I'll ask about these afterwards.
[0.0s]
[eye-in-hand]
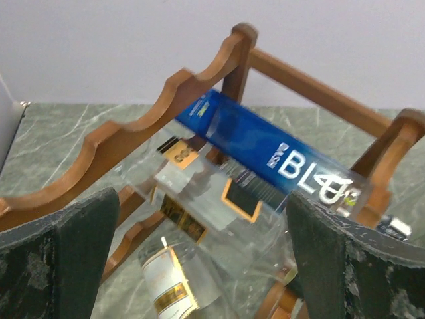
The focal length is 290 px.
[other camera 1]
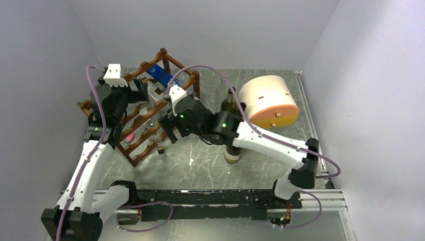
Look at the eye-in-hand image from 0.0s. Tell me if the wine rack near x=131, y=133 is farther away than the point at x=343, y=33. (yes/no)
no
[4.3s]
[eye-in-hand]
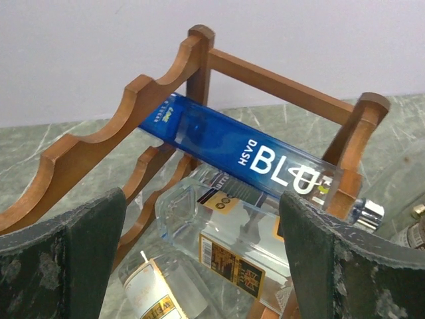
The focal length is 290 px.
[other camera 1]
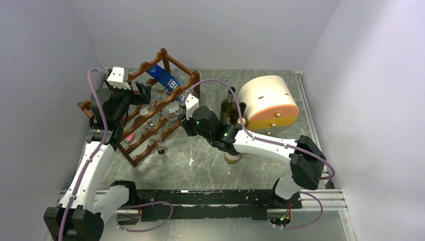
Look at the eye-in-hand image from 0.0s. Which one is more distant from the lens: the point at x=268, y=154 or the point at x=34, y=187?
the point at x=34, y=187
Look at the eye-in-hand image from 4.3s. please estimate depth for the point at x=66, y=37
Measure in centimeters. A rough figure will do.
46 centimeters
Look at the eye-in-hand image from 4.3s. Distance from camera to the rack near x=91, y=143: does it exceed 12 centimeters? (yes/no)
yes
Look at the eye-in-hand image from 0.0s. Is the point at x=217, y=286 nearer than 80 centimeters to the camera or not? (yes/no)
yes
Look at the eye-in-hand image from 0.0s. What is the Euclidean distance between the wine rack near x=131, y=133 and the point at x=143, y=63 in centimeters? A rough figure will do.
34 centimeters
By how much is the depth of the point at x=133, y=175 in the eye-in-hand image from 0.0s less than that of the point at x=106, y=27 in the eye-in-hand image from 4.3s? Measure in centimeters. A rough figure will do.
16 centimeters
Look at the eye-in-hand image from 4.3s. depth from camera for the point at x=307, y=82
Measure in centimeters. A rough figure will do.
65 centimeters
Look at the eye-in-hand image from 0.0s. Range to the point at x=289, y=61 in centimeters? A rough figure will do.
57 centimeters
